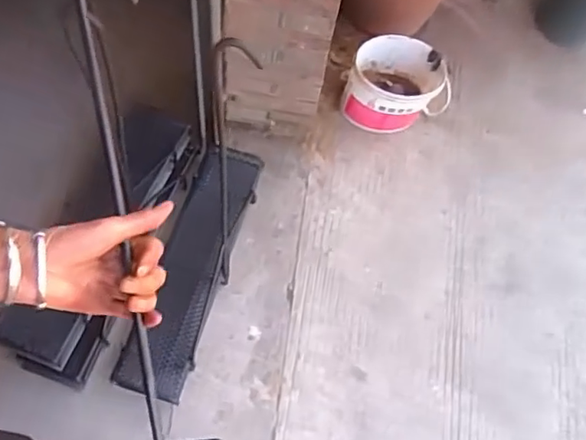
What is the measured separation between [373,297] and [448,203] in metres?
0.379

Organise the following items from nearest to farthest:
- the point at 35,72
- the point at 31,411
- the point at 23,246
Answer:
the point at 23,246 → the point at 31,411 → the point at 35,72

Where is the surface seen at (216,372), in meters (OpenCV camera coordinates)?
(-0.178, 0.355, 1.323)

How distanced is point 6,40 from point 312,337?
140.1cm

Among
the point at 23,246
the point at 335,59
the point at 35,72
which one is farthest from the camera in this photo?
the point at 35,72

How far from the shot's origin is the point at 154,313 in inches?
19.60

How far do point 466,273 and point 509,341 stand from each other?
0.204 m

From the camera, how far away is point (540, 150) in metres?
1.779

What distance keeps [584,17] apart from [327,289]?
1.235 metres

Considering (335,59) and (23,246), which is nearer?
(23,246)

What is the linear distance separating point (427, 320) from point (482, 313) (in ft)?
0.575

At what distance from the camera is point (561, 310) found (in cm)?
153.9

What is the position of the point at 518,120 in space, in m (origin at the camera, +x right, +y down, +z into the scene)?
(0.724, -0.318, 1.825)

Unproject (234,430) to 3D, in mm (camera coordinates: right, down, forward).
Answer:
(-133, 473, 1283)

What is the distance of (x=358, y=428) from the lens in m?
1.313

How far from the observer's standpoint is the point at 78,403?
1230 millimetres

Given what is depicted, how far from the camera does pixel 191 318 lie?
129.3cm

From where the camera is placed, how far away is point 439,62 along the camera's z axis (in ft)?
5.306

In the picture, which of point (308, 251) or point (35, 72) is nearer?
point (308, 251)

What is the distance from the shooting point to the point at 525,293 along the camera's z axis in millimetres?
1549

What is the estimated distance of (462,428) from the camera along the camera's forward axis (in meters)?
1.364

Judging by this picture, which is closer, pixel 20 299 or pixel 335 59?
pixel 20 299

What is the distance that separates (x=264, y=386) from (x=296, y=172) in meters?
0.573
